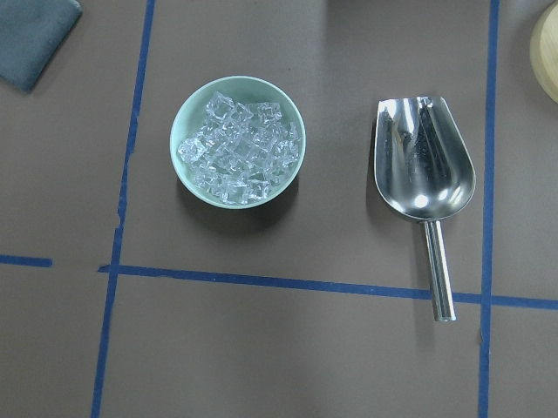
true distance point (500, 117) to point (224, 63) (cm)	31.6
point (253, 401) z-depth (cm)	42.2
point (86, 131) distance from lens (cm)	46.8
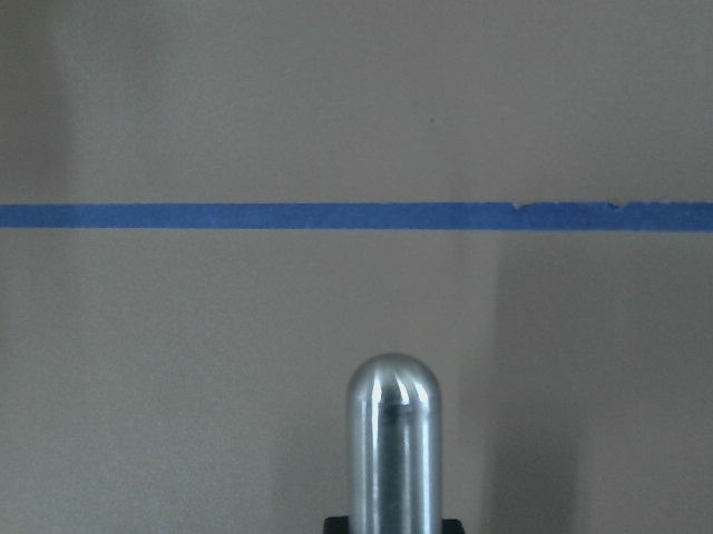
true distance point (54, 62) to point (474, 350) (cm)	20.6
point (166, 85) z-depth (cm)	20.6
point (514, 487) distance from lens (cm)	18.7
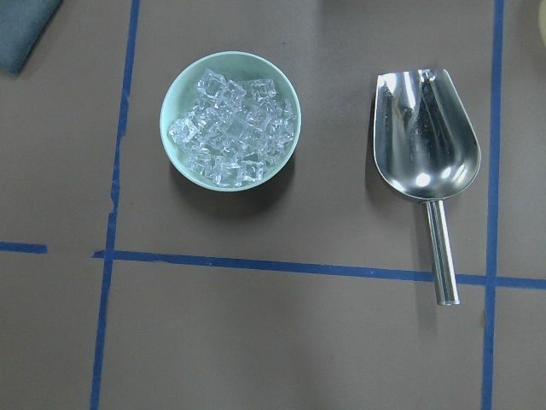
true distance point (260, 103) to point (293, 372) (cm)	27.7
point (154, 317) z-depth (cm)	42.2
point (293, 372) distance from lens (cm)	40.7
